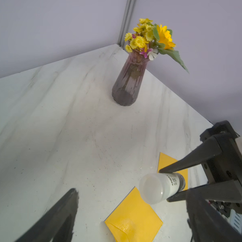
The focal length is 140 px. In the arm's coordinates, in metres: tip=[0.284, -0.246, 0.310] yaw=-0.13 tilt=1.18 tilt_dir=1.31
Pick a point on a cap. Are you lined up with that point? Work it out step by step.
Cap: pixel (151, 188)
Where the gripper would land if lowered straight down: (94, 224)
Gap right in the image ≈ 0.027 m
Gap up in the image ≈ 0.014 m
Image right, in the arm's axes = (cos(yaw), sin(yaw)) = (cos(-0.13), sin(-0.13)) = (0.992, -0.130)
Image up, in the arm's axes = (-sin(yaw), cos(yaw)) = (0.130, 0.992)
Move = gap right × image right + gap up × image up = 0.027 × (0.992, -0.130) + 0.014 × (0.130, 0.992) = (0.029, 0.010) m
Target = tip + move = (0.284, -0.246) + (0.029, 0.010) = (0.313, -0.236) m
Distance to move = √(0.029² + 0.010²) = 0.031 m
Lined up (within 0.02 m)? 0.031 ≥ 0.02, so no
